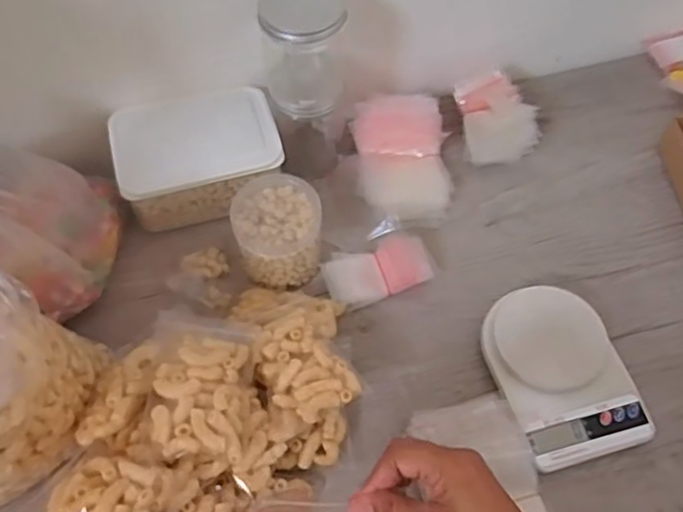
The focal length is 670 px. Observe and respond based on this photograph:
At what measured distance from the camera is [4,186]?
25.21 inches

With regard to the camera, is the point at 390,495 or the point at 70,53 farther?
the point at 70,53

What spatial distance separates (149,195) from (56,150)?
0.390ft

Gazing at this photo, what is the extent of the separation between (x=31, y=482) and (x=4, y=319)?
179 millimetres

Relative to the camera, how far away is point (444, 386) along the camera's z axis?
0.71 metres

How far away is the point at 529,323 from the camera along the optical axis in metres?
0.70

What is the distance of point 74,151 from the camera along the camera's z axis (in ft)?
2.44

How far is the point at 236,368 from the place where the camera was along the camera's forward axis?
2.026 feet

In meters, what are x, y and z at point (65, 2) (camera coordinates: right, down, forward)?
(-0.282, -0.260, 0.677)

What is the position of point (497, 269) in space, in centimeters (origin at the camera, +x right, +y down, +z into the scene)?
(17.8, 1.5, 78.1)

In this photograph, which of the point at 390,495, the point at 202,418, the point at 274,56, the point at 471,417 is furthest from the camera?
the point at 274,56

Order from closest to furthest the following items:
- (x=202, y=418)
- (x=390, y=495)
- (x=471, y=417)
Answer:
(x=390, y=495) → (x=202, y=418) → (x=471, y=417)

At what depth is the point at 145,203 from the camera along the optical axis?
0.75 meters

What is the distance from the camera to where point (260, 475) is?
608 mm

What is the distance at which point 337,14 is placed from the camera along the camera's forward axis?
667 mm

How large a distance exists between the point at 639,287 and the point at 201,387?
49.7cm

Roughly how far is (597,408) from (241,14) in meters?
0.55

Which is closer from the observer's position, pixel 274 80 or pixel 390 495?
pixel 390 495

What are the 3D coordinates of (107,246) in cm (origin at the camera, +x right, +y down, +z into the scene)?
(-25.5, -1.0, 72.5)

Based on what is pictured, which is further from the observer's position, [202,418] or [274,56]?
[274,56]

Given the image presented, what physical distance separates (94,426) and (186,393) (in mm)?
83

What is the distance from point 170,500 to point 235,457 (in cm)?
6.3

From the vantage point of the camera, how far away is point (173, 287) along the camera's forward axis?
0.72 metres
